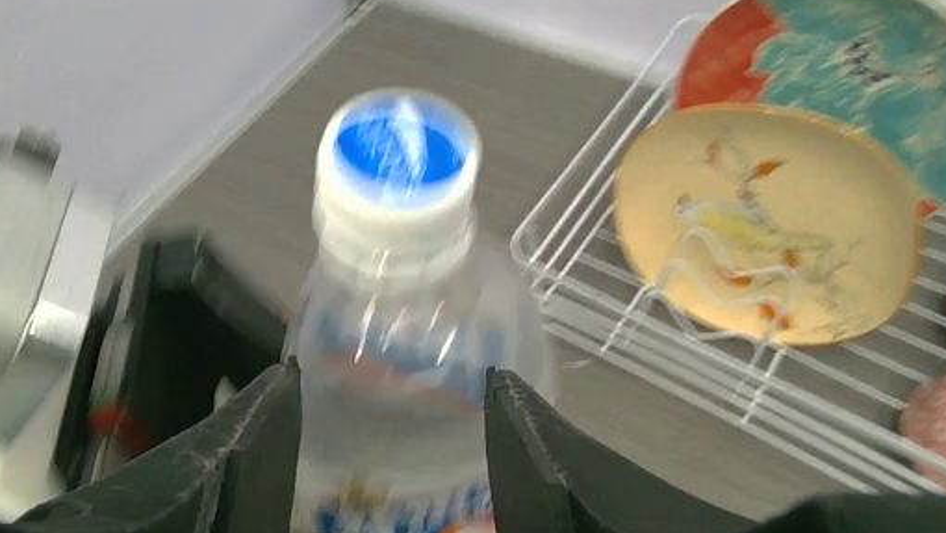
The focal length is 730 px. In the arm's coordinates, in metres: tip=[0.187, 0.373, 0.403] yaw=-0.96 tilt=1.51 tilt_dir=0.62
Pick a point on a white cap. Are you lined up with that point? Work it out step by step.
White cap: pixel (397, 151)
Going straight down, the gripper lands at: (398, 413)
Error right in the image ~ 0.009 m
Error up in the image ~ 0.021 m
Image right, in the arm's axes = (cos(yaw), sin(yaw)) = (cos(-0.96), sin(-0.96)) = (0.574, -0.819)
Image up, in the arm's axes = (-sin(yaw), cos(yaw)) = (0.819, 0.574)
Move = error right * image right + error up * image up = 0.009 * (0.574, -0.819) + 0.021 * (0.819, 0.574) = (0.022, 0.005) m
Goal = tip + move = (0.187, 0.373) + (0.022, 0.005) = (0.209, 0.378) m
Distance to move = sqrt(0.022**2 + 0.005**2) = 0.023 m
Lined up (within 0.02 m)? 0.023 >= 0.02, so no
